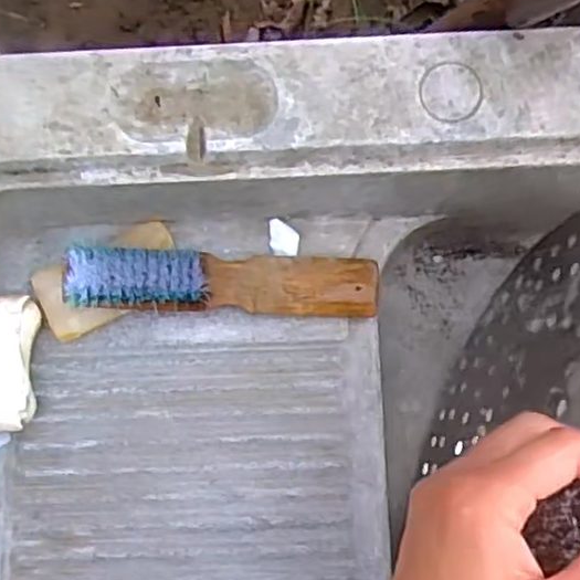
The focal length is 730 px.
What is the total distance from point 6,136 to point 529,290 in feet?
1.12

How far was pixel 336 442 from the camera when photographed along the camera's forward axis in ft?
1.60

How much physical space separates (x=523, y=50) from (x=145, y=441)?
338 millimetres

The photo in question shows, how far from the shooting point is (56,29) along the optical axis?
1.38 m

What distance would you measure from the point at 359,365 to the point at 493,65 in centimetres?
20.6

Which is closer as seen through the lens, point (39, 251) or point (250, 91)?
point (250, 91)

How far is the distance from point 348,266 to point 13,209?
0.735ft

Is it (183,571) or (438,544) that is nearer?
(438,544)

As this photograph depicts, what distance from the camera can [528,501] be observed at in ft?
0.82

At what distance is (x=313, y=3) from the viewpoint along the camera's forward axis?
1368 millimetres

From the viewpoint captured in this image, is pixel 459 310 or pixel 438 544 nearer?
pixel 438 544

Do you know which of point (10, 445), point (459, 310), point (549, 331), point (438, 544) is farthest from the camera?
point (459, 310)

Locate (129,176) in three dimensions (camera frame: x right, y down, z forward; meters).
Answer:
(-0.096, -0.068, 0.439)

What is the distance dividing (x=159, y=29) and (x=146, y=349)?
103.4cm

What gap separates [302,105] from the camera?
0.44 metres

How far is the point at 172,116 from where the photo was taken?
446mm

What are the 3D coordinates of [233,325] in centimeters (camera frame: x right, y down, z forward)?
(-4.0, 2.5, 50.9)

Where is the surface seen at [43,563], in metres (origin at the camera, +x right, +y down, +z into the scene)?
(-0.160, 0.178, 0.455)

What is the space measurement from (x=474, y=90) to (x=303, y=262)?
15.3cm

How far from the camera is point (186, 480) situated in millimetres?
477

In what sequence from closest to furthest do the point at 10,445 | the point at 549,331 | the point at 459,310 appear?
the point at 549,331, the point at 10,445, the point at 459,310

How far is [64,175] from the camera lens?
43.9 cm

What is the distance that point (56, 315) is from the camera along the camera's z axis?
496mm
